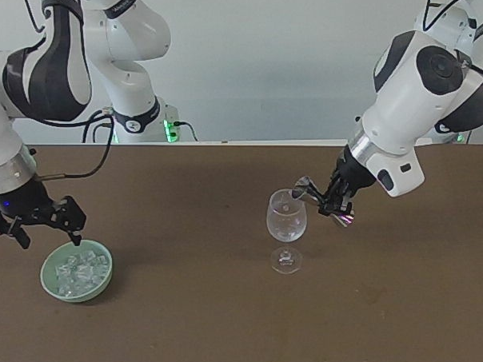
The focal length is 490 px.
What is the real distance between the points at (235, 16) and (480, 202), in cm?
101.6
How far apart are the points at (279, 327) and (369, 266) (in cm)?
23.8
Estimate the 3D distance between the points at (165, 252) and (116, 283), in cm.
11.9
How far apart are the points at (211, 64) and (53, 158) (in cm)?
76.1
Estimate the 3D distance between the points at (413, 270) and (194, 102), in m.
1.22
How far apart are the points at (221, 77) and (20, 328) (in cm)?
118.2
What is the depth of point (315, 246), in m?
1.07
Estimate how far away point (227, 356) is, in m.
0.92
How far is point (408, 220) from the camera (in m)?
1.12
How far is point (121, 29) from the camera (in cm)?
106.6
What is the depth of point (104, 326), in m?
0.95
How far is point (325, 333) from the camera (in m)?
0.95
